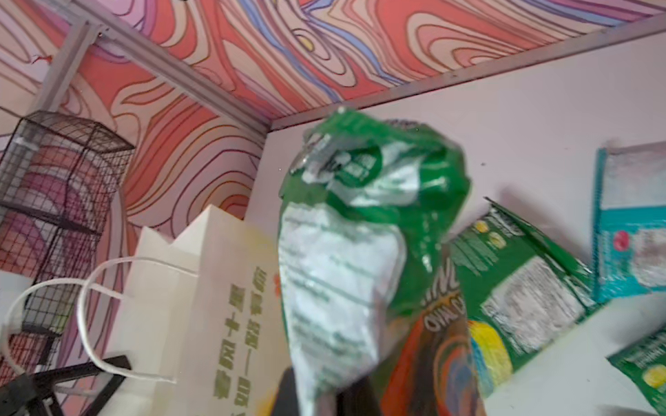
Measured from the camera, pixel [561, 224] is 48 cm away.
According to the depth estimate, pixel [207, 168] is 89 cm from the camera.
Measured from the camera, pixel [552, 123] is 52 cm away.
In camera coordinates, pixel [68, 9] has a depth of 68 cm.
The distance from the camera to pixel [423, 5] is 57 cm.
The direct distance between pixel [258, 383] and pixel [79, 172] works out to 46 cm.
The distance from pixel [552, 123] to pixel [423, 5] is 21 cm.
